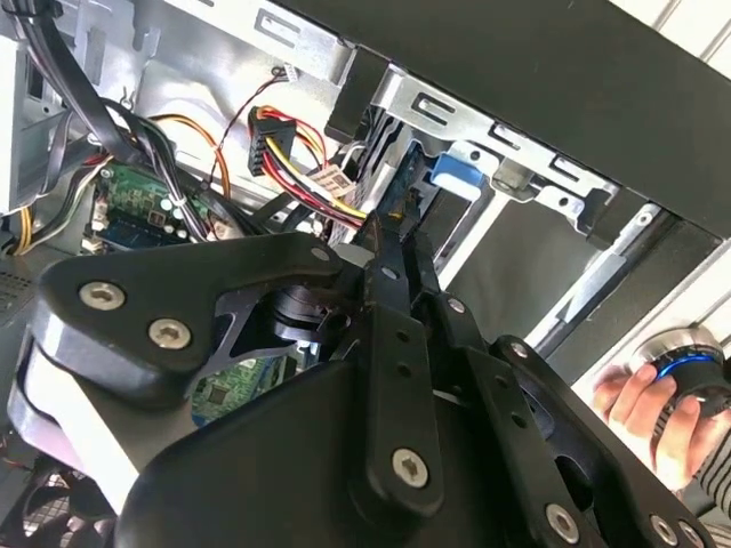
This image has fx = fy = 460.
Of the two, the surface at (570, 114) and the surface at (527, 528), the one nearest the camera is the surface at (527, 528).
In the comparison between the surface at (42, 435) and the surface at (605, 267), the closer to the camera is the surface at (42, 435).
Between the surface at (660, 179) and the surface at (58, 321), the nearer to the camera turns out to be the surface at (58, 321).
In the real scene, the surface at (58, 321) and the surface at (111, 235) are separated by 11 inches, point to point.
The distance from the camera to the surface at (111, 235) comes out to 12 inches.
